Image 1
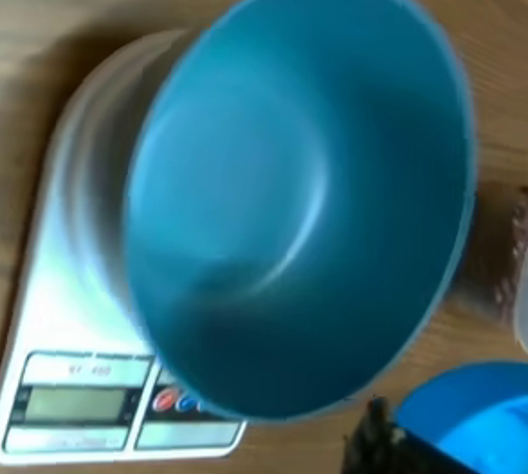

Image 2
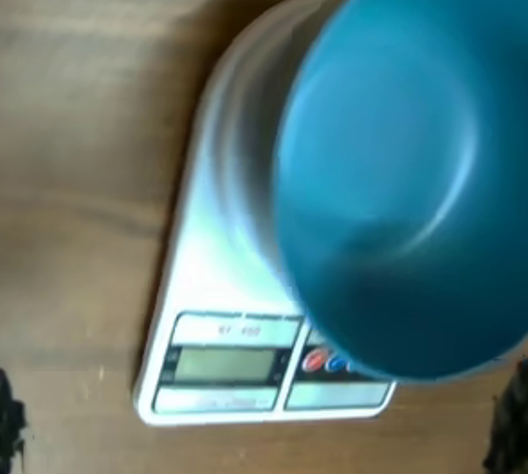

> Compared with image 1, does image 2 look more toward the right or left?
Left
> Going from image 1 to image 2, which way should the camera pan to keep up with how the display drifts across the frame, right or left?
Right
